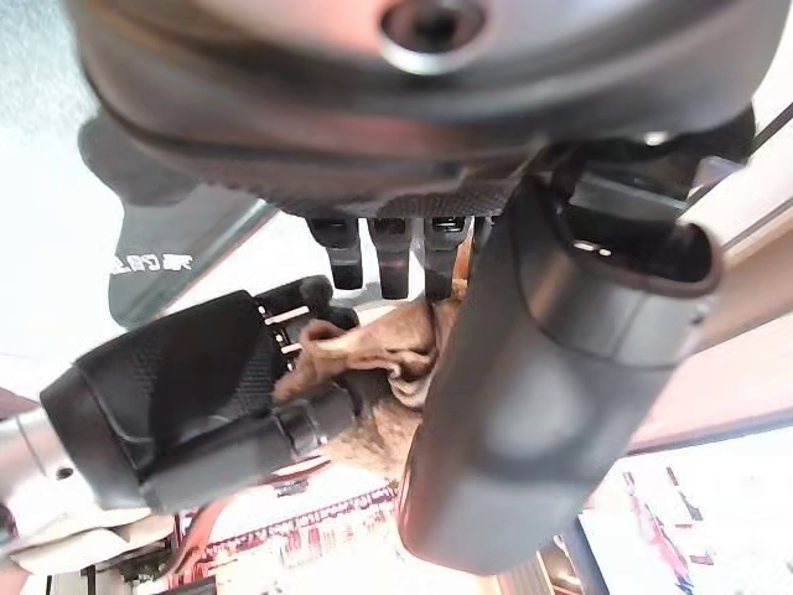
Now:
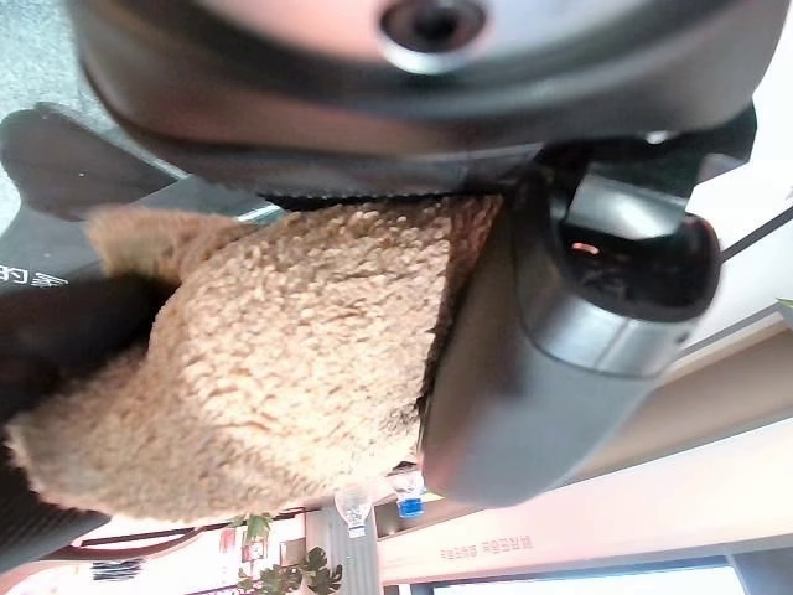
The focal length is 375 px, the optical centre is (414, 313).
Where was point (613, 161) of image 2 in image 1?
on the gripper
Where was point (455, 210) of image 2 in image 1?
moved
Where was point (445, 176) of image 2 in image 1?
on the gripper
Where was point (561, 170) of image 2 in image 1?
on the gripper
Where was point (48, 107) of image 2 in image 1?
hidden
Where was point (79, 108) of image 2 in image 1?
hidden
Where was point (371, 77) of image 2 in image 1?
on the gripper
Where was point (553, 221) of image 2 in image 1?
on the gripper
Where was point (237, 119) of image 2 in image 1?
on the gripper
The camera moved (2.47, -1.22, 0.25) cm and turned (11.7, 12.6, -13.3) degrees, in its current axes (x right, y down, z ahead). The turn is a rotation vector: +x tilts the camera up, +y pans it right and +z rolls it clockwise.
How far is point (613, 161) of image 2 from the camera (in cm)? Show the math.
Same point in image 1: it moves with the camera, so can't triangulate
Depth by eye ≈ 5.7 cm
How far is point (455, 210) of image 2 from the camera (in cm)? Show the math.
Same point in image 1: it moved, so can't triangulate
Depth by eye ≈ 7.2 cm
